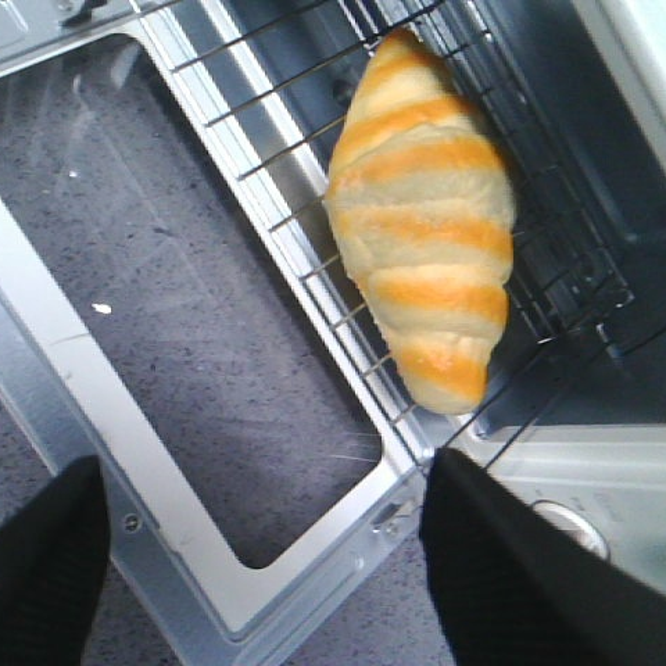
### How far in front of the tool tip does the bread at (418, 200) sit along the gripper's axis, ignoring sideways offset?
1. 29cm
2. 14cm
2

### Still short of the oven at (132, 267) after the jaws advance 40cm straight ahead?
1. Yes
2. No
2

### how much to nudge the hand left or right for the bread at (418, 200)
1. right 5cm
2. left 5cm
1

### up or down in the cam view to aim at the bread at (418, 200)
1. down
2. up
2

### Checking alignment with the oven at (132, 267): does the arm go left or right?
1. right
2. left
2

